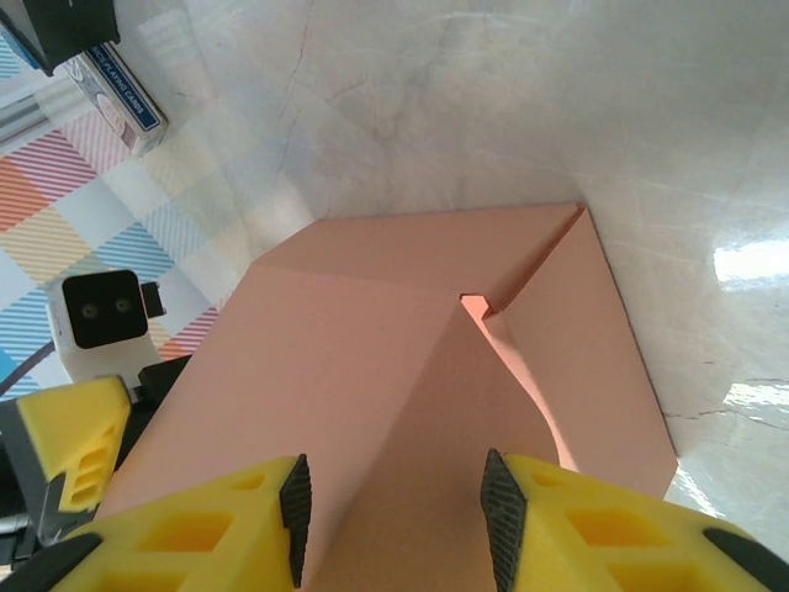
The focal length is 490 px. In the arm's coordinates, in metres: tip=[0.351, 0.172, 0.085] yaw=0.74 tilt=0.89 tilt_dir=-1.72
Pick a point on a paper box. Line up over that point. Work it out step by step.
Paper box: pixel (387, 348)
Where the gripper would land: (414, 461)
Error right in the image ≈ -0.022 m
Error up in the image ≈ -0.003 m
Image right, in the arm's axes = (cos(yaw), sin(yaw)) = (cos(0.74), sin(0.74)) = (0.738, 0.674)
Image up, in the arm's axes = (-sin(yaw), cos(yaw)) = (-0.674, 0.738)
Move = error right * image right + error up * image up = -0.022 * (0.738, 0.674) + (-0.003) * (-0.674, 0.738) = (-0.014, -0.017) m
Target = tip + move = (0.351, 0.172) + (-0.014, -0.017) = (0.337, 0.155) m
Length of the move = sqrt((-0.014)^2 + (-0.017)^2) = 0.022 m
Lined up to begin with (within 0.02 m)? 0.022 >= 0.02, so no
